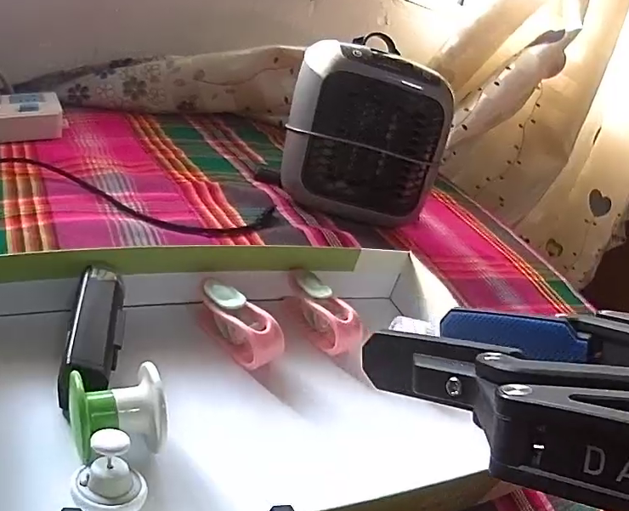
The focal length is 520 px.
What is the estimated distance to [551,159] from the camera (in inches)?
31.04

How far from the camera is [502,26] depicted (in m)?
0.611

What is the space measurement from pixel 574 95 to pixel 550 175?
140 mm

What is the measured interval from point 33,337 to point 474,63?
60.1cm

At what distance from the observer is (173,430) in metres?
0.192

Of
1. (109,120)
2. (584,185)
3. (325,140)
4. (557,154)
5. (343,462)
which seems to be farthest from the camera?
(584,185)

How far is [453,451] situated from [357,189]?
0.705 ft

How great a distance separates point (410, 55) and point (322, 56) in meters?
0.404

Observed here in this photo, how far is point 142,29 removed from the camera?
1.726 feet

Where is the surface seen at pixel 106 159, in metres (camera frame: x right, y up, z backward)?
(-0.161, 0.083, -0.397)

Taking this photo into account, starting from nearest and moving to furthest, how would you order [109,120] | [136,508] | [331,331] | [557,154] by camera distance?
[136,508] → [331,331] → [109,120] → [557,154]

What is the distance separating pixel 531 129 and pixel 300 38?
0.413 m

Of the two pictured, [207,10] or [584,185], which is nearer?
[207,10]

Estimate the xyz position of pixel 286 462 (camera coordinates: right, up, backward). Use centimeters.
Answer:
(-0.9, -8.2, -19.8)

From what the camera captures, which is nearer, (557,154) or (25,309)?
(25,309)

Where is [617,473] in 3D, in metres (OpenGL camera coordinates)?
(0.059, -0.034, -0.081)

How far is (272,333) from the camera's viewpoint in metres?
0.234

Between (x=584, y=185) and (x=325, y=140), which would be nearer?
(x=325, y=140)

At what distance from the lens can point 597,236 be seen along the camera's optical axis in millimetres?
906

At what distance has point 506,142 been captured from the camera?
82.6 centimetres

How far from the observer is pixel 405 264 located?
31.5 centimetres

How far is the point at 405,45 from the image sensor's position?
698mm

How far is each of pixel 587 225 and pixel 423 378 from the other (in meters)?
0.918
